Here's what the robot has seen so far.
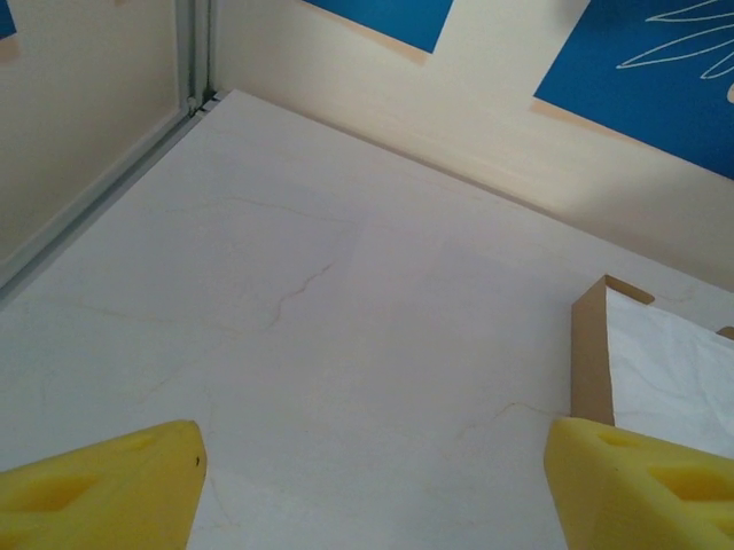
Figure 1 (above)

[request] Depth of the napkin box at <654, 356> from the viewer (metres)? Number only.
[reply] 0.419
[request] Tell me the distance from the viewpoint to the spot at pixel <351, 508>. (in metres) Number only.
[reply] 0.307
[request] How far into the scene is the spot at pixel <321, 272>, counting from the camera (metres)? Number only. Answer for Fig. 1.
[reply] 0.429
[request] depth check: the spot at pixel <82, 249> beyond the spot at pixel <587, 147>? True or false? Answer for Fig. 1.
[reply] False
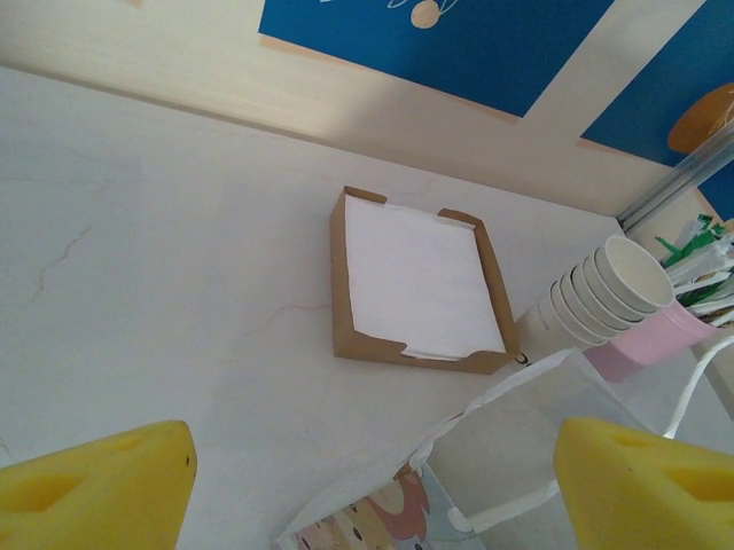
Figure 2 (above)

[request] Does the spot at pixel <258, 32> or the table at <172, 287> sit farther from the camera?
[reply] spot at pixel <258, 32>
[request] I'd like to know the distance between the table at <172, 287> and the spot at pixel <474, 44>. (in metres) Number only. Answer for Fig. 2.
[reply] 0.489
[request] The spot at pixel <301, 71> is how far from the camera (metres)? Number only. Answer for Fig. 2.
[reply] 0.596
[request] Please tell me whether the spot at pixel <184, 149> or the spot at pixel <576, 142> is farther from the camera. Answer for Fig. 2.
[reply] spot at pixel <576, 142>
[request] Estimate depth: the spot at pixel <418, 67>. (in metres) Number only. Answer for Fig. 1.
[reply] 0.518
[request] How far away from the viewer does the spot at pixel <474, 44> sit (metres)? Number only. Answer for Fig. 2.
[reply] 0.598
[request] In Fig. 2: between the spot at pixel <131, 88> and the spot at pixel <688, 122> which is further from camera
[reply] spot at pixel <688, 122>
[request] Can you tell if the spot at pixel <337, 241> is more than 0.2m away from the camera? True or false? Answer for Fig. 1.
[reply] True
